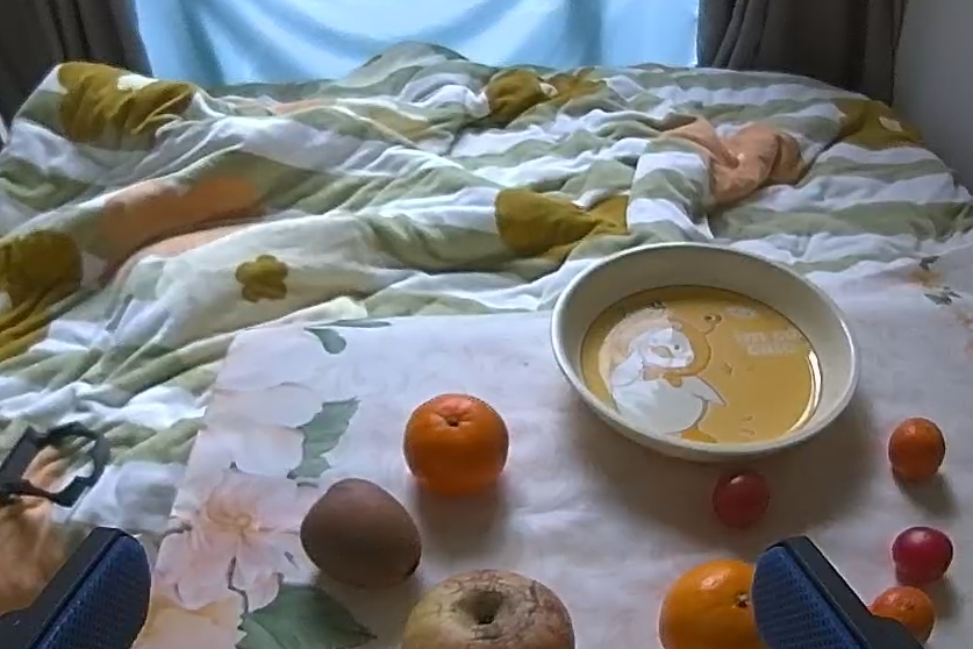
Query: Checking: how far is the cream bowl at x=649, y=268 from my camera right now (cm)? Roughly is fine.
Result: 50 centimetres or so.
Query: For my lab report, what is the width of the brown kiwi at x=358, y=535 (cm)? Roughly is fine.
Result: I'd say 6 centimetres.
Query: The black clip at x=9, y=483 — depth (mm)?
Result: It's about 654 millimetres away.
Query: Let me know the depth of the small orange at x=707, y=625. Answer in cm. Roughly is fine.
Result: I'd estimate 27 centimetres.
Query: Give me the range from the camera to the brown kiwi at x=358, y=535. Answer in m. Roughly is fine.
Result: Approximately 0.34 metres.
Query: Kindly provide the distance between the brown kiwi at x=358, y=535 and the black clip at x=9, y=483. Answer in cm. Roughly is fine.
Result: They're about 54 centimetres apart.
